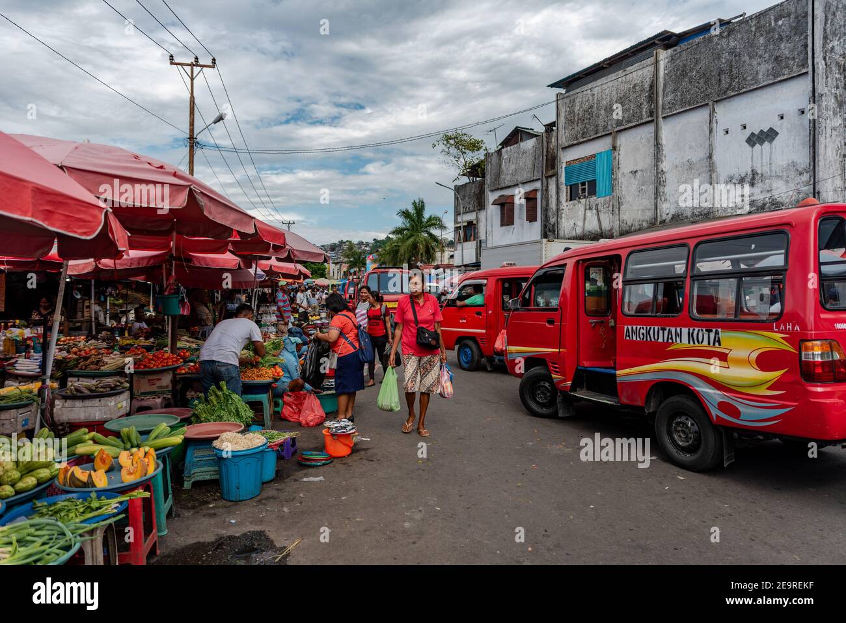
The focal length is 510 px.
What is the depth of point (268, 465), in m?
5.238
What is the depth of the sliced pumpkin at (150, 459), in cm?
377.9
